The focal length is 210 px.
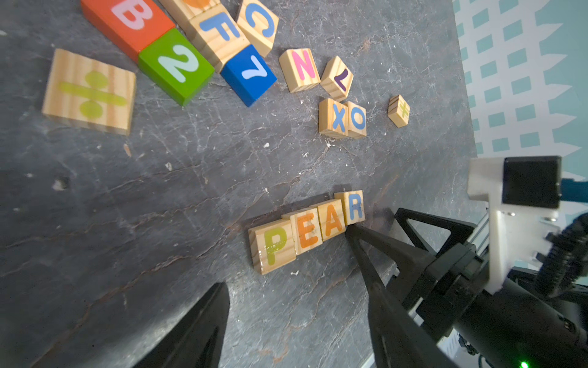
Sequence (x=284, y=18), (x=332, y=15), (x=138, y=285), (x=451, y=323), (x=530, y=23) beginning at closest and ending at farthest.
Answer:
1. (x=138, y=285)
2. (x=451, y=323)
3. (x=284, y=18)
4. (x=332, y=15)
5. (x=530, y=23)

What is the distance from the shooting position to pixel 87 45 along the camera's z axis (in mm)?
111

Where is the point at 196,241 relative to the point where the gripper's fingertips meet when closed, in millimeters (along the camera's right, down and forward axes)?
(-65, -13, 39)

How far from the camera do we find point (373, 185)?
251 mm

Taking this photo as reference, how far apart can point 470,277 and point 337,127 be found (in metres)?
0.15

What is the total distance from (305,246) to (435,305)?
0.10m

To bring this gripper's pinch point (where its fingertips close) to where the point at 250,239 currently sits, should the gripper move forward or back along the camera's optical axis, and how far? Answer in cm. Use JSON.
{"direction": "forward", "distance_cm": 5.6}

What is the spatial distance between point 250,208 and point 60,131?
10.8 cm

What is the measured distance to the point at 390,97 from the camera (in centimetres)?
29.6

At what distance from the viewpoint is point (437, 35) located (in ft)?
1.43

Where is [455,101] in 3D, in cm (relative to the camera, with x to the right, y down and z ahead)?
(36.0, -16.4, 46.3)

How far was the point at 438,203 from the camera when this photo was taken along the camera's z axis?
0.36 metres

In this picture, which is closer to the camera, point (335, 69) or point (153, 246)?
point (153, 246)

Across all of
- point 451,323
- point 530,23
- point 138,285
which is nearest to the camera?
point 138,285

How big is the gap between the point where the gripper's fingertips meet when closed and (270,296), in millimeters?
76

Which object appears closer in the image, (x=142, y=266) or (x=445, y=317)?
(x=142, y=266)

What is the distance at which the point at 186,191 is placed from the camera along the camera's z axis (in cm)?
13.3

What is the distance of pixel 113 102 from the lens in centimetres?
10.5

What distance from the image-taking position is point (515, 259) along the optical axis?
0.15 m

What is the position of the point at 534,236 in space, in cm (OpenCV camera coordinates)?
(16.0, 3.6, 13.7)

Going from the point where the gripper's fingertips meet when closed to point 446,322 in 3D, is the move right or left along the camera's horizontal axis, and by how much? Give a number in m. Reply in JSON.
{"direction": "right", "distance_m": 0.111}

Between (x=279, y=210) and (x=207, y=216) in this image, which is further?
(x=279, y=210)

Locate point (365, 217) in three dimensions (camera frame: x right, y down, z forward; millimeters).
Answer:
(80, 41, 237)

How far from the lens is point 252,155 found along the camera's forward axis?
0.16m

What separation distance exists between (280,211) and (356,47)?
21.8cm

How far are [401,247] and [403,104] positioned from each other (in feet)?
0.65

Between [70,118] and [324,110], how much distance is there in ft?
0.57
